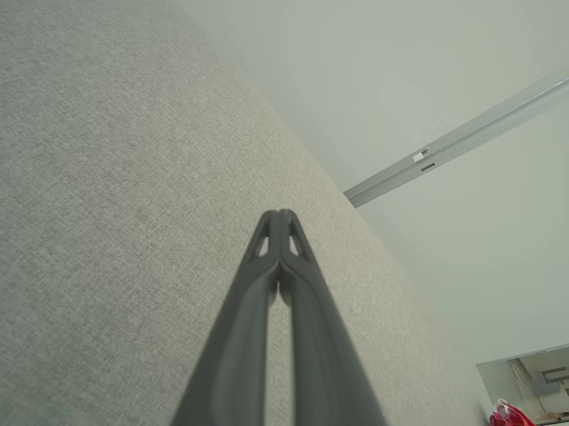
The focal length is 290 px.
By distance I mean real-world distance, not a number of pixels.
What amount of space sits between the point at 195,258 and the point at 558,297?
4.072 feet

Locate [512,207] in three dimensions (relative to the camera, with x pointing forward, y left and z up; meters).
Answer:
(0.794, -0.616, 0.016)

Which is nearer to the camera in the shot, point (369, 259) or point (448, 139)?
point (369, 259)

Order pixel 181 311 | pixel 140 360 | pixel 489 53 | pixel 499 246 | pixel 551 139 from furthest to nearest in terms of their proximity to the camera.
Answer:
pixel 499 246 → pixel 551 139 → pixel 489 53 → pixel 181 311 → pixel 140 360

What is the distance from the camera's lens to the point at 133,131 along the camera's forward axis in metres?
0.199

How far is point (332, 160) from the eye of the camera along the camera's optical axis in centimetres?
79.0

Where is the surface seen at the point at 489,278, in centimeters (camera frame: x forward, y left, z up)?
(95.7, -66.1, -21.1)

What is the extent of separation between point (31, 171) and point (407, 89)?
2.295ft

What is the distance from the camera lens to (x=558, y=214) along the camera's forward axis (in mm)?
783

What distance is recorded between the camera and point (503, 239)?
2.833ft

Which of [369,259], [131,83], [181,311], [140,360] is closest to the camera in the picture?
[140,360]

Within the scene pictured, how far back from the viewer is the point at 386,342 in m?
0.338

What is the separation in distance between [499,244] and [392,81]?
1.961 feet

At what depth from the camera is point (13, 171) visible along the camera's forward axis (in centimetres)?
13.4

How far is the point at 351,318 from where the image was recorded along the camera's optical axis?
30.4cm

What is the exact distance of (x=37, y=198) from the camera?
0.450ft

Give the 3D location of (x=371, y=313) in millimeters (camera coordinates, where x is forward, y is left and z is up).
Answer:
(342, -101, -116)

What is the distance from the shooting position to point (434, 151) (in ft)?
2.409

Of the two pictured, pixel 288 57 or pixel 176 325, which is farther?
pixel 288 57

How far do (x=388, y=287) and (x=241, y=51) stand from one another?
1.947ft

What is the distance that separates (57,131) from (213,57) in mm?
256

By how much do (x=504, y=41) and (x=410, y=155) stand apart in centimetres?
29.2
